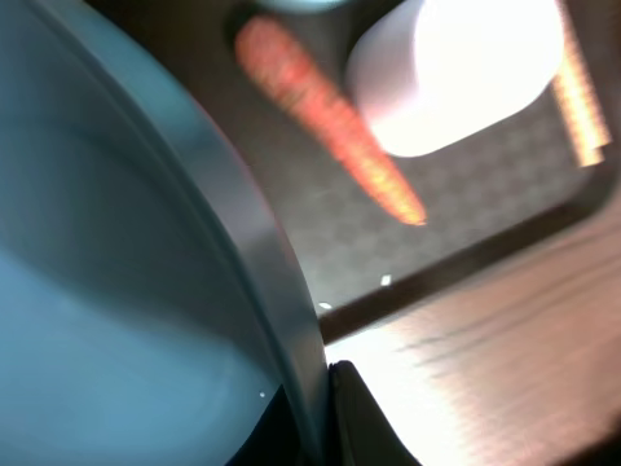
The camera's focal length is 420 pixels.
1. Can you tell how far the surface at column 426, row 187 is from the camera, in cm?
24.0 cm.
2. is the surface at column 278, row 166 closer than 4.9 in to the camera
No.
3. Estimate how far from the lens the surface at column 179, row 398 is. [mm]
116 mm.
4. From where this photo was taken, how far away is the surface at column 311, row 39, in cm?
22.2 cm.
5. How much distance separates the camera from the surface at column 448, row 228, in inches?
9.6 in.
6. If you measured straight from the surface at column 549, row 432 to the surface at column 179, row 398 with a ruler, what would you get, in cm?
26.7 cm.
